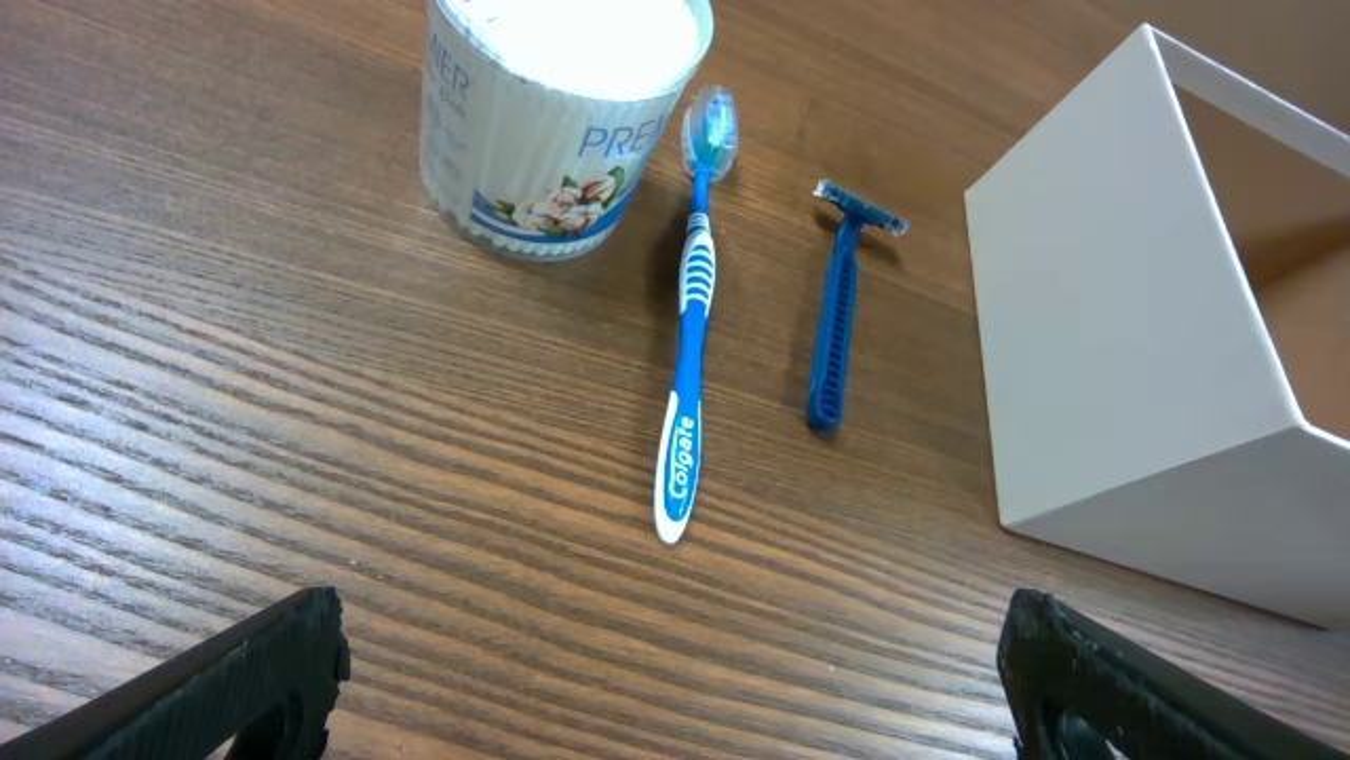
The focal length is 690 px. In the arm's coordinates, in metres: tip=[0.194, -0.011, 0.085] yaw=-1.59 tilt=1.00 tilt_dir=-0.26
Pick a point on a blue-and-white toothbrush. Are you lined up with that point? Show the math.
Blue-and-white toothbrush: at (709, 117)
Going straight down, the gripper lands at: (533, 684)
Offset right in the picture ≈ 0.044 m
Offset up in the picture ≈ 0.209 m
Picture right, in the arm's axes = (cos(yaw), sin(yaw)) = (cos(-1.59), sin(-1.59)) = (-0.019, -1.000)
Picture up, in the arm's axes = (-sin(yaw), cos(yaw)) = (1.000, -0.019)
Move = offset right * picture right + offset up * picture up = 0.044 * (-0.019, -1.000) + 0.209 * (1.000, -0.019) = (0.208, -0.048) m
New position = tip + move = (0.194, -0.011) + (0.208, -0.048) = (0.402, -0.059) m
Length of the move = sqrt(0.208^2 + (-0.048)^2) = 0.213 m
Lined up (within 0.02 m)? 0.213 >= 0.02, so no
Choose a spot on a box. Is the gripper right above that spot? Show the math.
Box: at (1161, 210)
Going straight down, the gripper lands at: (533, 684)
Offset right in the picture ≈ 0.183 m
Offset up in the picture ≈ 0.150 m
Picture right, in the arm's axes = (cos(yaw), sin(yaw)) = (cos(-1.59), sin(-1.59)) = (-0.019, -1.000)
Picture up, in the arm's axes = (-sin(yaw), cos(yaw)) = (1.000, -0.019)
Move = offset right * picture right + offset up * picture up = 0.183 * (-0.019, -1.000) + 0.150 * (1.000, -0.019) = (0.147, -0.186) m
New position = tip + move = (0.194, -0.011) + (0.147, -0.186) = (0.341, -0.197) m
Length of the move = sqrt(0.147^2 + (-0.186)^2) = 0.237 m
Lined up (within 0.02 m)? 0.237 >= 0.02, so no
